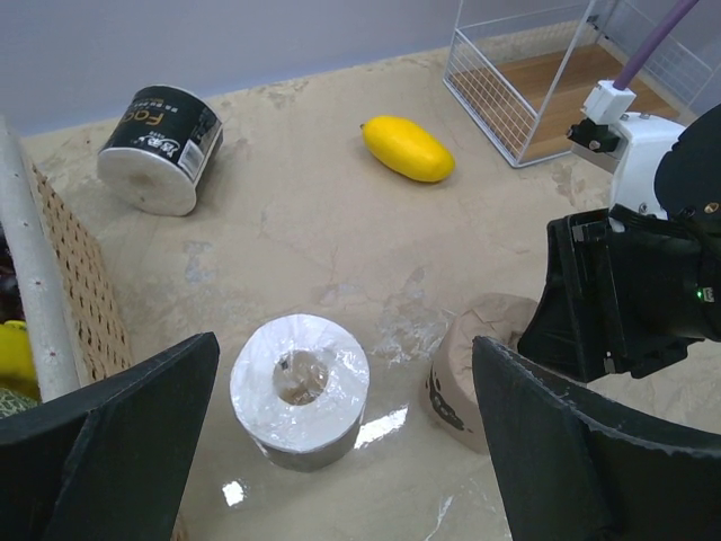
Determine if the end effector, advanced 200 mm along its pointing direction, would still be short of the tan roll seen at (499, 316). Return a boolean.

false

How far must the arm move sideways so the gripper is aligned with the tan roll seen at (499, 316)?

About 108 mm right.

